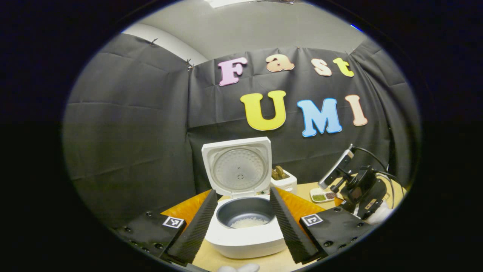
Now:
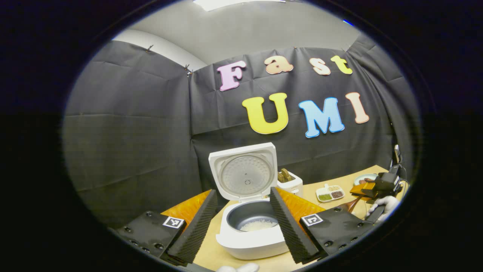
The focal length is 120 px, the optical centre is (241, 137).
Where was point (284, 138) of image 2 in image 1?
[281, 136]
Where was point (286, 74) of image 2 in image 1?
[286, 73]
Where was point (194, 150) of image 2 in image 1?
[190, 143]
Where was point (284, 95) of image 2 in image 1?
[283, 93]
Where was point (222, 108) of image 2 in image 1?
[220, 103]
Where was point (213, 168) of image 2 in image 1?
[205, 160]
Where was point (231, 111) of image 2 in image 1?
[229, 106]
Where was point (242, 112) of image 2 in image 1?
[239, 107]
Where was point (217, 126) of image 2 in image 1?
[214, 120]
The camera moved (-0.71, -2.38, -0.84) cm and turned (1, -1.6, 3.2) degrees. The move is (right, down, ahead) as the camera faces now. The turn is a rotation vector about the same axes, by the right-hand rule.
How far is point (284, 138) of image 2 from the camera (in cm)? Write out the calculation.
Same point in image 1: (281, 136)
Lens distortion: small
With the camera's turn undone = (281, 136) rotated by (-1, 1.6, -3.2) degrees = (285, 136)
Shift in y = 136 - 138 = -2 px, too small to triangulate
Depth by eye ≈ 89.0 cm
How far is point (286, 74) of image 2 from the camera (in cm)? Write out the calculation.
Same point in image 1: (286, 73)
Lens distortion: too large to triangulate
Depth by eye ≈ 86.8 cm
